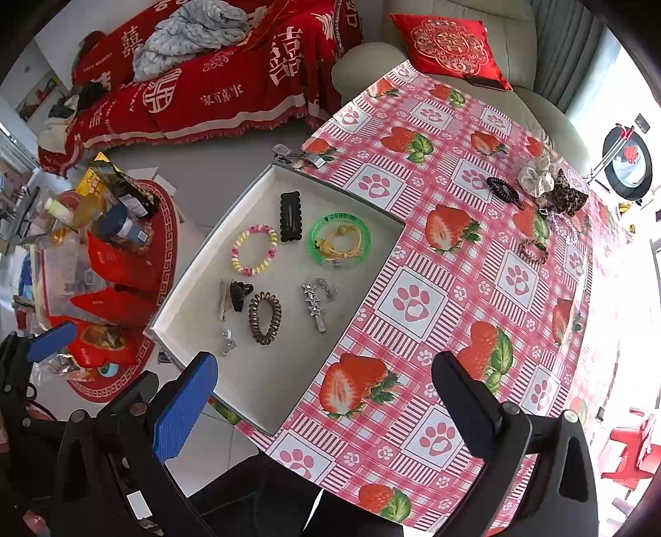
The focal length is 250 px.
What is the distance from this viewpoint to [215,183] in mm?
1039

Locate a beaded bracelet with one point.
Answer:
(533,251)

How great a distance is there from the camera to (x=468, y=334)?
0.277 m

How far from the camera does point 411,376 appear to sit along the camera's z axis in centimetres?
27.0

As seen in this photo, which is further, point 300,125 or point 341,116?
point 300,125

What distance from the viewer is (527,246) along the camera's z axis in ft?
0.989

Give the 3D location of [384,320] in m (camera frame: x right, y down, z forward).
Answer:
(0.071, 0.045, 0.291)

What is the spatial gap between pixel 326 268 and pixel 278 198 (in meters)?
0.130

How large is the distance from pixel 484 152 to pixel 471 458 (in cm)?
49.9

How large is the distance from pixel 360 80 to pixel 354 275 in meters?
0.625

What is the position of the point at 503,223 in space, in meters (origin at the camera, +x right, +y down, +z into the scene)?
(0.278, -0.090, 0.314)

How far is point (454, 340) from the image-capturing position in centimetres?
27.6

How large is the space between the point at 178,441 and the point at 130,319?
21.39 inches

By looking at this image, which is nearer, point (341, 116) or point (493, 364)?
point (493, 364)

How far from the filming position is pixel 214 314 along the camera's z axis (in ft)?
1.000

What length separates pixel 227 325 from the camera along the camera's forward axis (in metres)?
0.299

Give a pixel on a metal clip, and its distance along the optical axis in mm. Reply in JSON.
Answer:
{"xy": [296, 155], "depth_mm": 383}

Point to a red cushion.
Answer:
(450, 46)

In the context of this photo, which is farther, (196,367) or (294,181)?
(294,181)

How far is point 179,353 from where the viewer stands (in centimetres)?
27.8

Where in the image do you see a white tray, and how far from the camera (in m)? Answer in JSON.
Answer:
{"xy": [194, 281], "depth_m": 0.318}

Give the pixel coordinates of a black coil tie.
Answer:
(502,189)
